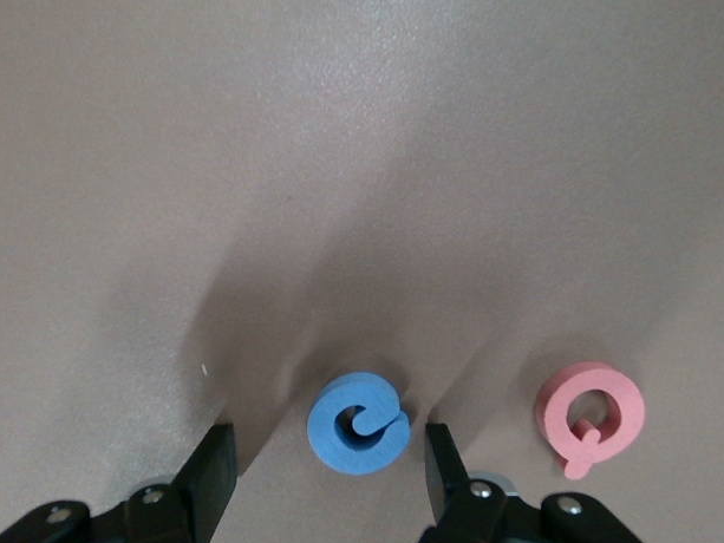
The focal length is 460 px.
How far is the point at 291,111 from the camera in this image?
0.446ft

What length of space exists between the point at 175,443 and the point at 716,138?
198 millimetres

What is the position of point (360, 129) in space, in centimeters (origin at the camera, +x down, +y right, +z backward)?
(-4.3, 0.0, -13.7)

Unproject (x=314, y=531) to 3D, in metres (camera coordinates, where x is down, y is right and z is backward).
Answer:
(0.091, -0.017, -0.158)

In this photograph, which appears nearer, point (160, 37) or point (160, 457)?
point (160, 37)

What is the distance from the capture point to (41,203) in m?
0.14

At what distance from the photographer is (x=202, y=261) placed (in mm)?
142

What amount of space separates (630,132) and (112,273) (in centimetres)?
16.6

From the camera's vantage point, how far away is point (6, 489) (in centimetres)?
15.2

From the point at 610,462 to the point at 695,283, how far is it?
6.7 cm

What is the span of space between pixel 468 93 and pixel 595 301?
0.255 ft

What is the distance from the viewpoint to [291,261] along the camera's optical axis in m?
0.14

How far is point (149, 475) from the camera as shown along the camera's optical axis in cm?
15.3

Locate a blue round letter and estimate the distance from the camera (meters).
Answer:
(357,423), 0.144 meters

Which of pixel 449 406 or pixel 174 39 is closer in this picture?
pixel 174 39

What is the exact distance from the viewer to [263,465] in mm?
153

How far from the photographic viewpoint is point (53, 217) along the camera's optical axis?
0.14 meters
